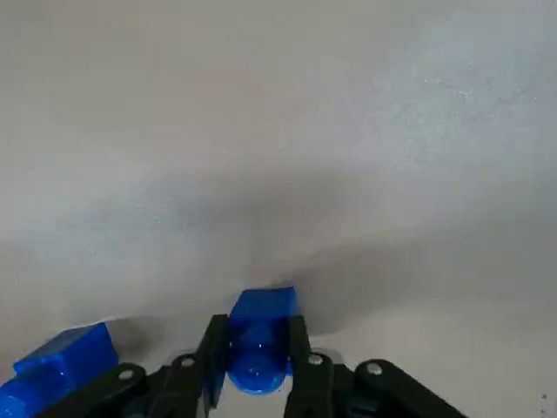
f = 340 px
The small blue plastic block at (259, 335) and the surface at (375, 351): distance?
(A) 116mm
(B) 80mm
(C) 167mm
(D) 241mm
Answer: B
The surface at (364, 273) from the surface at (105, 310), distance?
(A) 158mm
(B) 320mm
Answer: A
What distance is the small blue plastic block at (259, 335) from the camera at?
(A) 66mm
(B) 144mm
Answer: B
Check whether the distance from the camera to the surface at (364, 273) is below 300mm.
(A) No
(B) Yes
Answer: B
How much distance separates the camera from the surface at (362, 171)?
(A) 176mm
(B) 362mm
Answer: A
What distance is the surface at (309, 108) from the camera at?
(A) 102mm
(B) 175mm
Answer: B
Measure the straight-line distance from the surface at (175, 333) to the surface at (309, 108).
(A) 83mm
(B) 153mm
Answer: B
